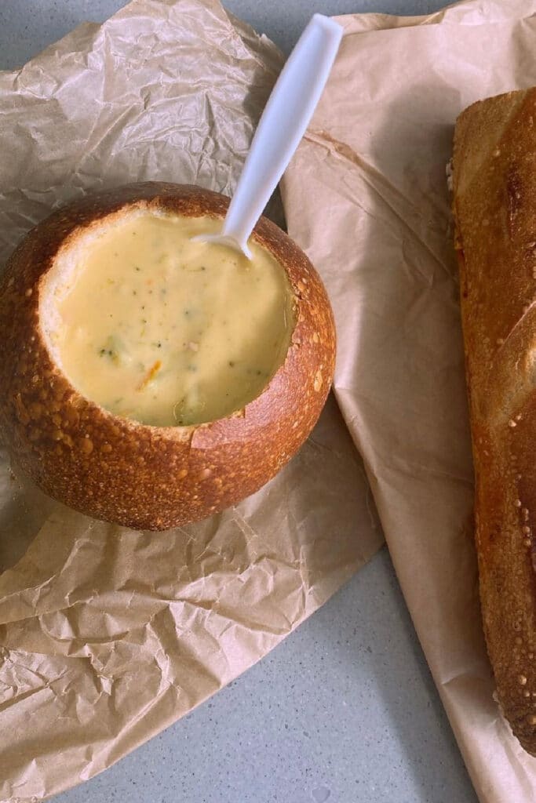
- How much jaw opening does the broccoli cheddar soup at (169, 319) require in centimeters? Number only.
= 10.0
